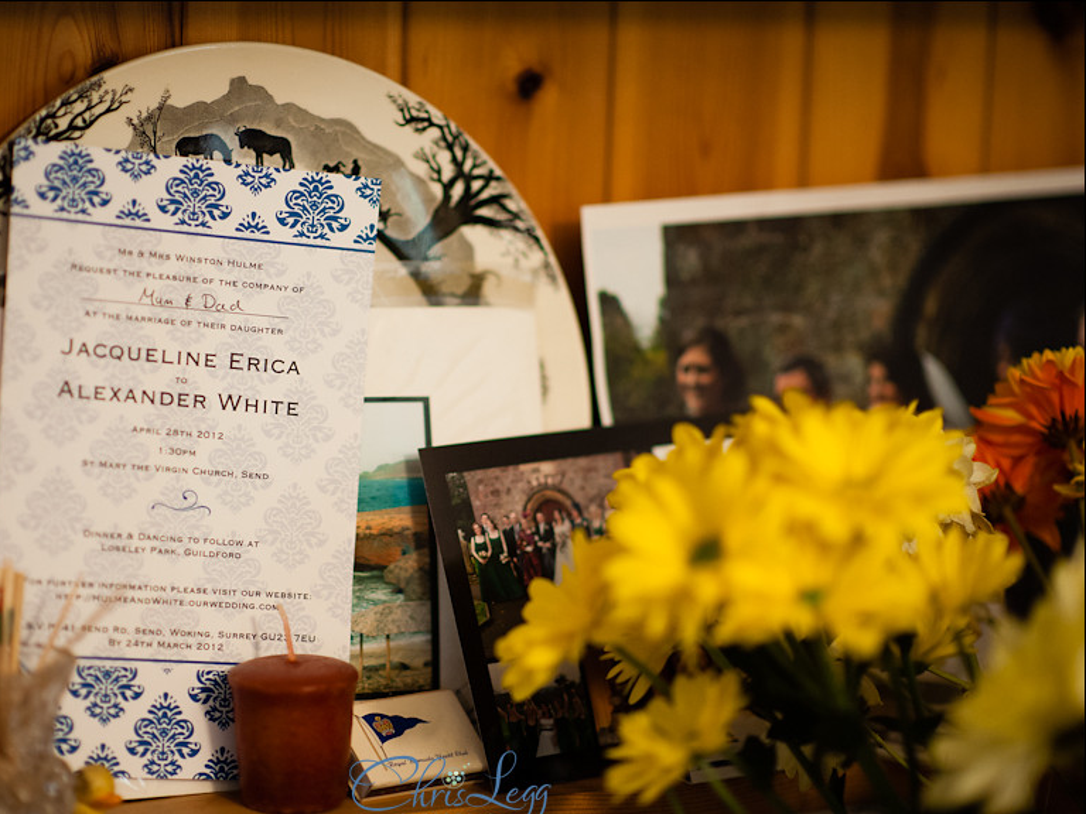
**Question:** Give me the range from the camera to the framed photograph @ [498, 570]. Answer in a sentence.
**Answer:** From where the picture was taken, the framed photograph @ [498, 570] is about 45.0 cm away.

**Question:** What is the true 3D distance from the framed photograph @ [498, 570] to the wedding invitation card @ [178, 435]? Answer in a sentence.
**Answer:** A straight line from the framed photograph @ [498, 570] to the wedding invitation card @ [178, 435] would be 12.0 cm long.

**Question:** Nearer to camera: the yellow daisy flower @ [857, 467], or the wedding invitation card @ [178, 435]? Answer in a sentence.
**Answer:** Of the two, the yellow daisy flower @ [857, 467] and the wedding invitation card @ [178, 435], the one nearest the camera is the yellow daisy flower.

**Question:** I want to know how far the red pillar candle @ [293, 731] is from the camera. Answer in a sentence.
**Answer:** From the lens, the red pillar candle @ [293, 731] is about 39.2 cm away.

**Question:** Which is nearer to the camera, would you say: point [789, 506] or the coastal landscape photo @ [392, 556]? Answer in a sentence.
**Answer:** Comparing point [789, 506] and the coastal landscape photo @ [392, 556], the smaller distance from the camera belongs to point [789, 506].

